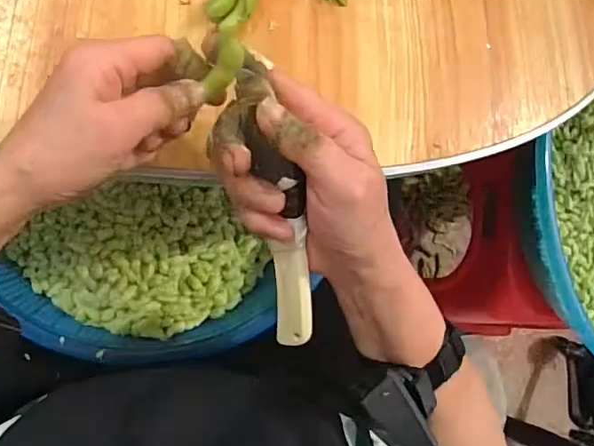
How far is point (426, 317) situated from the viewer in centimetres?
33.2

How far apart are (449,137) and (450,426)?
0.655 feet

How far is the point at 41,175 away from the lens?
0.23 metres

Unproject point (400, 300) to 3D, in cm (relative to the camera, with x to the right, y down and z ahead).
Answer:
(6.3, 4.3, 32.1)

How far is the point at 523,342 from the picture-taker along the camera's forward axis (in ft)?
4.13

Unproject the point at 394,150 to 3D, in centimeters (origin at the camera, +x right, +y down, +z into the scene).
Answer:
(7.0, -5.1, 37.6)

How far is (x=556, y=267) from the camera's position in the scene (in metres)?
0.58

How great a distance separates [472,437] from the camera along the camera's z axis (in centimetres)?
36.0

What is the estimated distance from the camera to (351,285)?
12.61 inches

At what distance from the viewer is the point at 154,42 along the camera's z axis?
26.6 cm

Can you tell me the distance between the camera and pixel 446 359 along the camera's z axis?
33.5cm

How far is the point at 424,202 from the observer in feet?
3.97

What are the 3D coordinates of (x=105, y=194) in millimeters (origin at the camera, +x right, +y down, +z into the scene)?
(-189, -31, 524)
